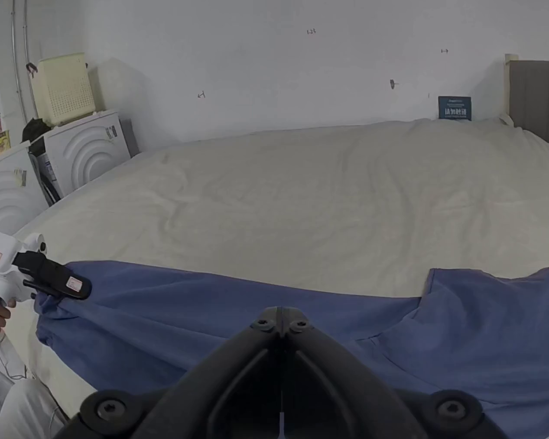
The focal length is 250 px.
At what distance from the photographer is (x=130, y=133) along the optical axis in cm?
146.8

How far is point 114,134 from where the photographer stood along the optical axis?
4.111ft

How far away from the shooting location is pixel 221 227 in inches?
16.37

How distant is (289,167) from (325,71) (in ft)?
2.212

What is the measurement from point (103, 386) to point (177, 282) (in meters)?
0.150

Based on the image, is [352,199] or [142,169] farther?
[142,169]

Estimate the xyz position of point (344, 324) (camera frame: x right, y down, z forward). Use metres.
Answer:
(0.061, 0.094, 0.201)

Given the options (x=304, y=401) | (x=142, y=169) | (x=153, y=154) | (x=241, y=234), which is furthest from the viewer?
(x=153, y=154)

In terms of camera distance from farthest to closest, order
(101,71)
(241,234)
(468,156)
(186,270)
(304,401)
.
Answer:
(101,71) > (468,156) > (241,234) > (186,270) > (304,401)

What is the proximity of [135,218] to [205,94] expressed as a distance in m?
0.954

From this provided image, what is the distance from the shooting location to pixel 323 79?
3.225 feet

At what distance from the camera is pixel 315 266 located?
0.299 m

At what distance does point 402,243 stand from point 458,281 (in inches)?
3.80

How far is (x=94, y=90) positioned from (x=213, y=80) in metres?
1.102

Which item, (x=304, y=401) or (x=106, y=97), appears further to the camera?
(x=106, y=97)

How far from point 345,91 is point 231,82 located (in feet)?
1.882

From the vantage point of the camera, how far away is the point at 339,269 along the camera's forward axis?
28.6 centimetres

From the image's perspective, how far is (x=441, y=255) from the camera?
0.850 ft

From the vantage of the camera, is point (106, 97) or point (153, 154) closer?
point (153, 154)

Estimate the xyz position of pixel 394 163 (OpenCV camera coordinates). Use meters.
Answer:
(0.279, -0.128, 0.515)

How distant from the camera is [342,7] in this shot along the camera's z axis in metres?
0.776

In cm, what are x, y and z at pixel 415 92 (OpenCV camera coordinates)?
(63.5, -56.1, 88.4)

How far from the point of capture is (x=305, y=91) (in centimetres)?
103.9
